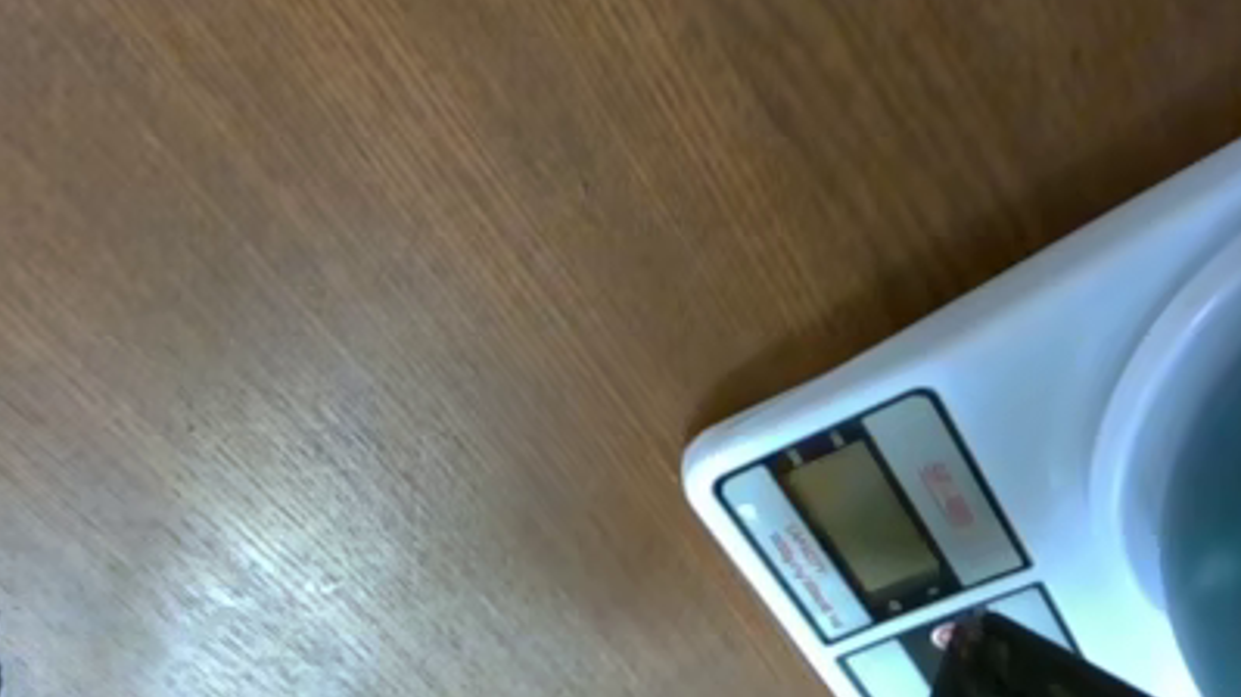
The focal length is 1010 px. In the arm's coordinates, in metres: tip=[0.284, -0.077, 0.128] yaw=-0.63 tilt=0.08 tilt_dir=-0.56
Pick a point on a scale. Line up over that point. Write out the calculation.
Scale: pixel (937, 486)
Where the gripper would land: (427, 175)
Gap right in the image ≈ 0.120 m
Gap up in the image ≈ -0.072 m
Image right, in the arm's axes = (cos(yaw), sin(yaw)) = (cos(-0.63), sin(-0.63)) = (0.808, -0.589)
Image up, in the arm's axes = (-sin(yaw), cos(yaw)) = (0.589, 0.808)
Move = gap right · image right + gap up · image up = 0.120 · (0.808, -0.589) + (-0.072) · (0.589, 0.808) = (0.055, -0.129) m
Target = tip + move = (0.284, -0.077) + (0.055, -0.129) = (0.339, -0.206) m
Distance to move = √(0.055² + (-0.129)²) = 0.140 m
Lined up already (within 0.02 m)? 0.140 ≥ 0.02, so no
